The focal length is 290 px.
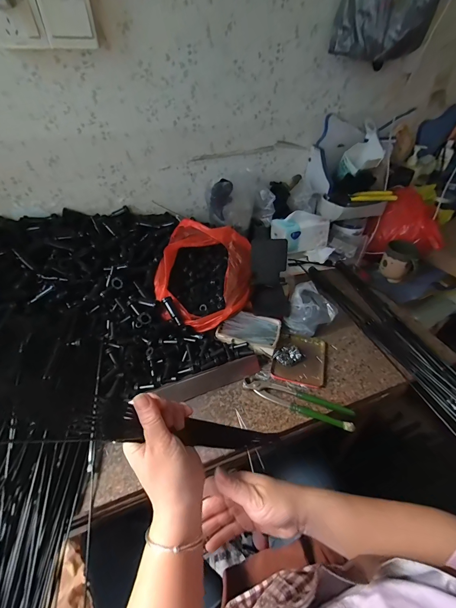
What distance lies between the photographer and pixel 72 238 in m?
0.694

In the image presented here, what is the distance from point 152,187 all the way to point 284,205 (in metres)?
0.376

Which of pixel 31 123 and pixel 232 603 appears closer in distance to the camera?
pixel 232 603

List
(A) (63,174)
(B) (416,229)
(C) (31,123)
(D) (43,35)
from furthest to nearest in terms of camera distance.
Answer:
1. (B) (416,229)
2. (A) (63,174)
3. (C) (31,123)
4. (D) (43,35)

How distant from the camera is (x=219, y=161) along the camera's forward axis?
2.673 feet

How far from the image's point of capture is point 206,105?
2.351ft

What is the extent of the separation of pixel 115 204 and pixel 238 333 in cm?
49.9

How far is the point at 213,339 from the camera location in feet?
1.932

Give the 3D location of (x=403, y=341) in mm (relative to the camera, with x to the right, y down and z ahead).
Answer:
(377, 80, 613)

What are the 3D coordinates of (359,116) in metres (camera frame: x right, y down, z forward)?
(0.395, -0.561, 0.855)

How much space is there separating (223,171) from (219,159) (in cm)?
3.6

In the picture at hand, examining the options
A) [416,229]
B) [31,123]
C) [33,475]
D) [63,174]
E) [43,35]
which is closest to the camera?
[33,475]

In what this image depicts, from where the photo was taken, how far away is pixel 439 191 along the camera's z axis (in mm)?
952

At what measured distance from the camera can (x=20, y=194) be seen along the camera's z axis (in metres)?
0.695

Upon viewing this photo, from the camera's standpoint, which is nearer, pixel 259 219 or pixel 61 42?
pixel 61 42

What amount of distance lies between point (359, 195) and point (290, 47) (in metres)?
0.410

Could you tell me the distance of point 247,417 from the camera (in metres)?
0.500

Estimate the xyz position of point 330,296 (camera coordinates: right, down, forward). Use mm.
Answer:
(268, -19, 743)

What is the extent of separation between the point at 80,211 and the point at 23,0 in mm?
393

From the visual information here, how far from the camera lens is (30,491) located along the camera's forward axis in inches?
15.03

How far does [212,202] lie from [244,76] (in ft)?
1.006

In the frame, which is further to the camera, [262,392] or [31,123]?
[31,123]

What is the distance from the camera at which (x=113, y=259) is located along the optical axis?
0.699m
